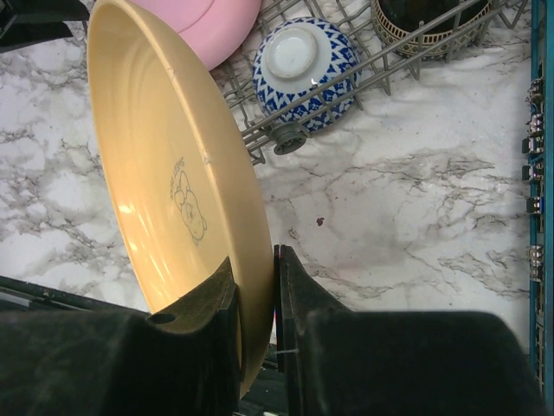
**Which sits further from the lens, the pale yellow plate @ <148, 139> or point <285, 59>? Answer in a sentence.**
Between the pale yellow plate @ <148, 139> and point <285, 59>, the one that lies farther from the camera is point <285, 59>.

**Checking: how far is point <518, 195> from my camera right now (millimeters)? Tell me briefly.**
The distance from the camera to point <518, 195> is 303 millimeters.

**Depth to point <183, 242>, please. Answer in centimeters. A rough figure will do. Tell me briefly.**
From the lens, point <183, 242> is about 21 centimeters away.

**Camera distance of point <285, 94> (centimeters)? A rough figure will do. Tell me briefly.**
Point <285, 94> appears at a camera distance of 32 centimeters.

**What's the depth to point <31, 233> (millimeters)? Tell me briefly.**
The camera sees point <31, 233> at a depth of 516 millimeters.

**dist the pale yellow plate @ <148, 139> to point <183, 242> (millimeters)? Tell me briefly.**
Straight-line distance, the pale yellow plate @ <148, 139> to point <183, 242>: 67 millimeters.

